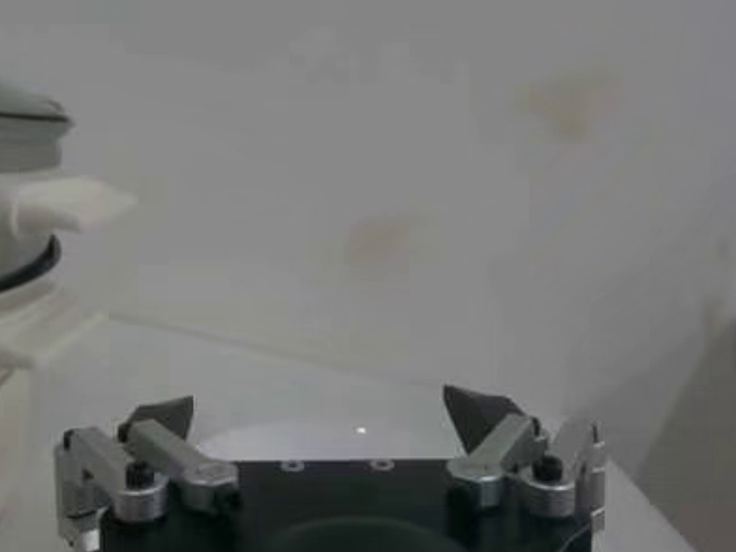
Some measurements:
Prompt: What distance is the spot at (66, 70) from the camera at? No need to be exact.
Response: ~60 centimetres.

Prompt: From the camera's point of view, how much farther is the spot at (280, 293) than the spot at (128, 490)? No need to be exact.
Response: ~53 centimetres.

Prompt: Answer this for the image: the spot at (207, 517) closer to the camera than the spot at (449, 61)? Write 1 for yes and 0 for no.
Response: 1

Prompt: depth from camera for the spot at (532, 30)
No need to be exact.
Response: ~63 centimetres.

